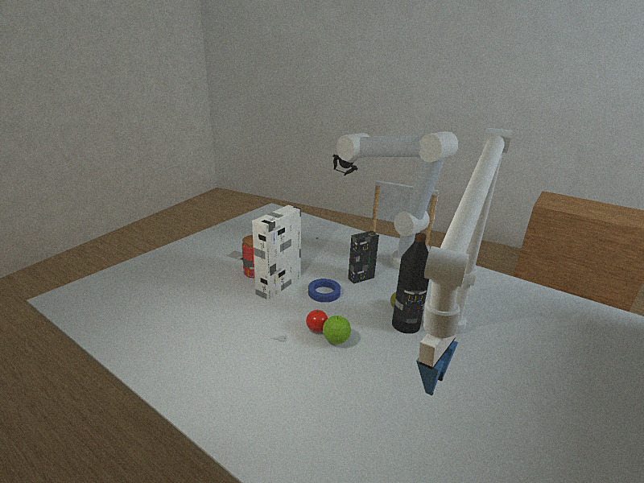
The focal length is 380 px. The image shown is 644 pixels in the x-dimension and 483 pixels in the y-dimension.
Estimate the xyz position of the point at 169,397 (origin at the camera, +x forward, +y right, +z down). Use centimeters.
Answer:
(90.9, -36.6, 37.4)

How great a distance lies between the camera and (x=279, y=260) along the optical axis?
1271 millimetres

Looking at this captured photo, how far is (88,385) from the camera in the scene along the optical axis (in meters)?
1.997

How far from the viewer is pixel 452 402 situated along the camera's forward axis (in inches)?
36.44

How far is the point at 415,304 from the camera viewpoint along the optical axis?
3.615 ft

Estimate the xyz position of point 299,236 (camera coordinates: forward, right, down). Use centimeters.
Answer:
(133.2, -7.8, -1.8)

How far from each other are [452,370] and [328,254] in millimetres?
717

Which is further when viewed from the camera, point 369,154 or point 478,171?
point 369,154

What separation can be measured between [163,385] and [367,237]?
0.773m

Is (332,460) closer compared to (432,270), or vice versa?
(432,270)

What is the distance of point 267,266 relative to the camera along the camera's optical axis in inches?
48.23

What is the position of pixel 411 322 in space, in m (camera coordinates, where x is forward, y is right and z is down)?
(1.130, 0.268, 0.241)

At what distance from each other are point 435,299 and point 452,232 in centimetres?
11.7

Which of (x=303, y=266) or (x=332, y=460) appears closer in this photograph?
(x=332, y=460)

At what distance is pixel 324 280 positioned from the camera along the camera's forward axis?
4.460 ft

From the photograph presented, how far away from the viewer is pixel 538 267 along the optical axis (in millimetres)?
2542

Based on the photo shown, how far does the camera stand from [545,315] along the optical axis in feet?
4.130

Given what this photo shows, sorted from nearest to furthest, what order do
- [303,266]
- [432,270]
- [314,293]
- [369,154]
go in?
[432,270] < [314,293] < [369,154] < [303,266]

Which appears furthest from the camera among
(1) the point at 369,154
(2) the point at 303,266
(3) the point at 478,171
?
(2) the point at 303,266

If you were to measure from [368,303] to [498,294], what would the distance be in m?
0.487

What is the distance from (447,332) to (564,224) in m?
2.210

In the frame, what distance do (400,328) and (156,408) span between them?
0.690m

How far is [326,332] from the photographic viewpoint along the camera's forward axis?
3.512 feet
